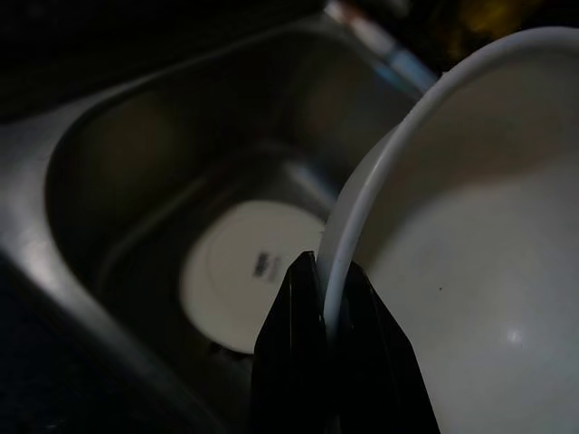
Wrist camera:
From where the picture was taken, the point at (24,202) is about 17.5 cm away.
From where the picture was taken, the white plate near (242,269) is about 35.3 cm away.
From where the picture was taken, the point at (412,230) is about 12.8 cm away.
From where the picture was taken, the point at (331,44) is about 37.8 cm away.
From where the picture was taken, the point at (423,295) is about 13.5 cm away.
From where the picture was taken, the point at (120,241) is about 34.5 cm away.
